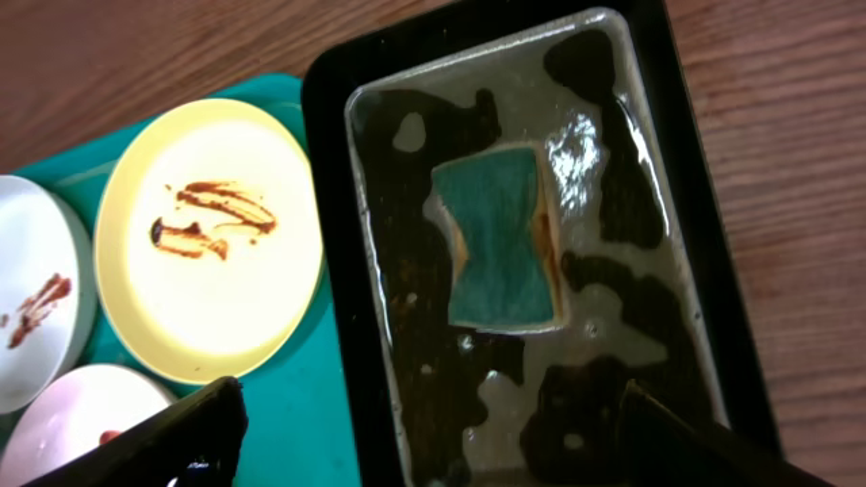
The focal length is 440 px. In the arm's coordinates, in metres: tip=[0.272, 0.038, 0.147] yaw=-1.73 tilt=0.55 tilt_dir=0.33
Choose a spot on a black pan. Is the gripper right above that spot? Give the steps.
Black pan: pixel (338, 161)
Where the gripper would land: (502, 325)
Error right in the image ≈ -0.100 m
Error up in the image ≈ 0.091 m
Image right, in the arm's axes = (cos(yaw), sin(yaw)) = (cos(-1.73), sin(-1.73)) = (-0.159, -0.987)
Image up, in the arm's axes = (-sin(yaw), cos(yaw)) = (0.987, -0.159)
Move = error right · image right + error up · image up = -0.100 · (-0.159, -0.987) + 0.091 · (0.987, -0.159) = (0.106, 0.084) m
New position = tip + move = (0.272, 0.038) + (0.106, 0.084) = (0.378, 0.122) m
Distance to move = √(0.106² + 0.084²) = 0.135 m
Lined up (within 0.02 m)? 0.135 ≥ 0.02, so no
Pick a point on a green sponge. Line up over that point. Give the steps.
Green sponge: pixel (501, 242)
Where the gripper would land: (502, 325)
Error right in the image ≈ -0.001 m
Error up in the image ≈ 0.041 m
Image right, in the arm's axes = (cos(yaw), sin(yaw)) = (cos(-1.73), sin(-1.73)) = (-0.159, -0.987)
Image up, in the arm's axes = (-sin(yaw), cos(yaw)) = (0.987, -0.159)
Move = error right · image right + error up · image up = -0.001 · (-0.159, -0.987) + 0.041 · (0.987, -0.159) = (0.041, -0.006) m
New position = tip + move = (0.272, 0.038) + (0.041, -0.006) = (0.313, 0.032) m
Distance to move = √(0.041² + (-0.006)²) = 0.041 m
Lined up before the move (within 0.02 m)? 0.041 ≥ 0.02, so no
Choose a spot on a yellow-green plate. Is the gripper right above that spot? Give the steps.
Yellow-green plate: pixel (210, 237)
Where the gripper would land: (502, 325)
Error right in the image ≈ -0.205 m
Error up in the image ≈ 0.048 m
Image right, in the arm's axes = (cos(yaw), sin(yaw)) = (cos(-1.73), sin(-1.73)) = (-0.159, -0.987)
Image up, in the arm's axes = (-sin(yaw), cos(yaw)) = (0.987, -0.159)
Move = error right · image right + error up · image up = -0.205 · (-0.159, -0.987) + 0.048 · (0.987, -0.159) = (0.080, 0.195) m
New position = tip + move = (0.272, 0.038) + (0.080, 0.195) = (0.352, 0.233) m
Distance to move = √(0.080² + 0.195²) = 0.211 m
Lined up (within 0.02 m)? 0.211 ≥ 0.02, so no
